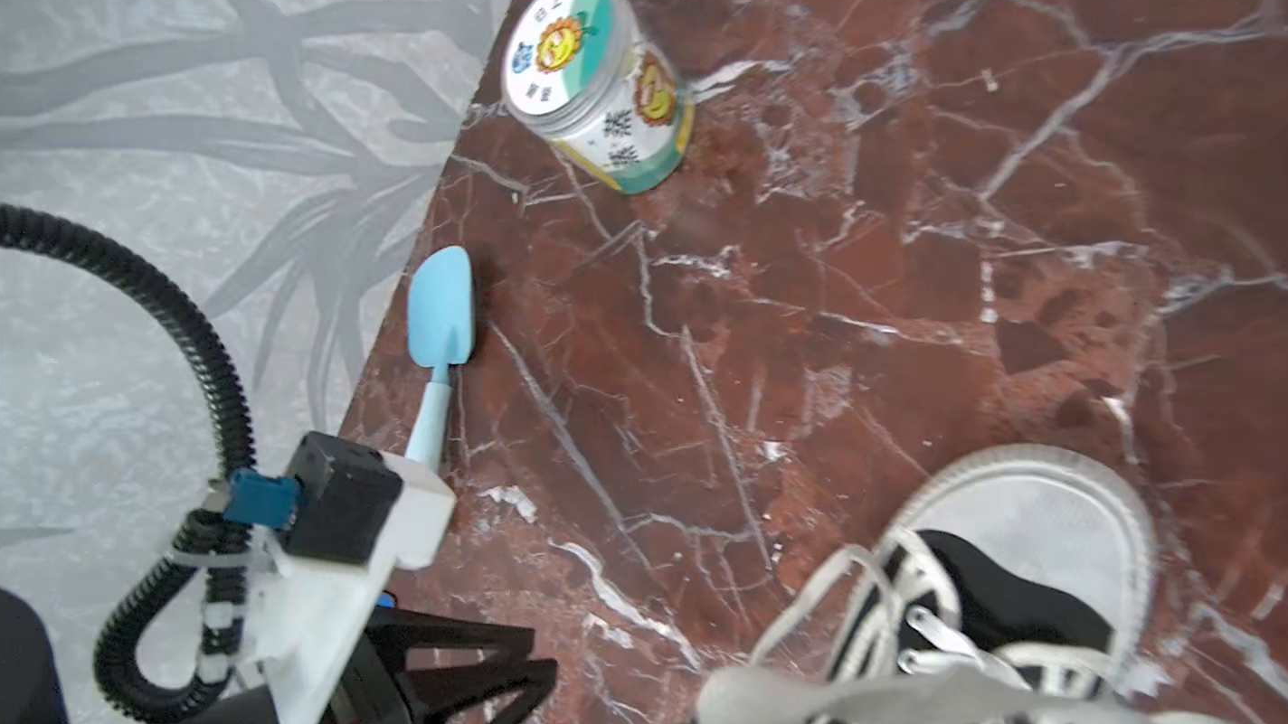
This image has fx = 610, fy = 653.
After a left-right mirror of this image, would the sneaker sit in the left or right half?
a. right
b. left
Answer: b. left
In the picture, is moving to the sneaker from the centre a move towards or away from the right edge?
a. towards
b. away from
Answer: a. towards
